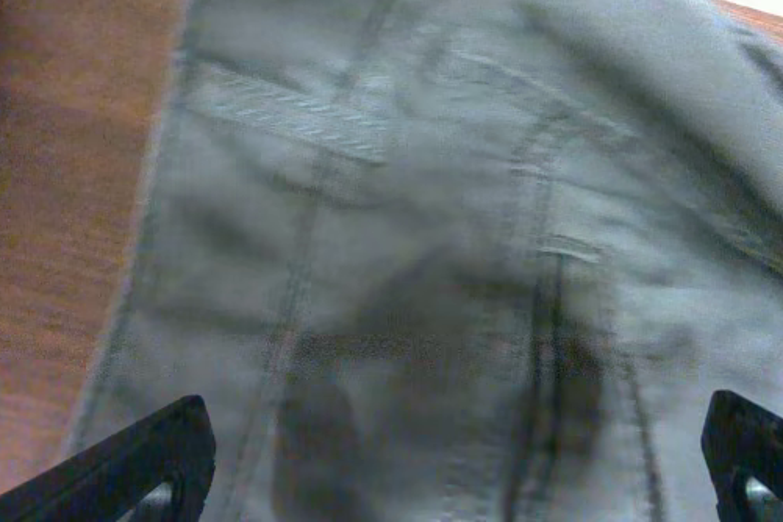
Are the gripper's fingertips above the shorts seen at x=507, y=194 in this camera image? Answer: No.
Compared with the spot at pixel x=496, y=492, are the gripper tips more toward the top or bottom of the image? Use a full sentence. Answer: The gripper tips are closer to the top edge than the spot at pixel x=496, y=492.
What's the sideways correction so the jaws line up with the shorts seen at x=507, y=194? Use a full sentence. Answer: The TCP must translate sideways to align with the shorts seen at x=507, y=194, by 1.7 centimeters right.
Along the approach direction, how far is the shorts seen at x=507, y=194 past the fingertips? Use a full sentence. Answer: In the gripper's forward direction, the gap from the tips to the shorts seen at x=507, y=194 measures 11.3 centimeters.
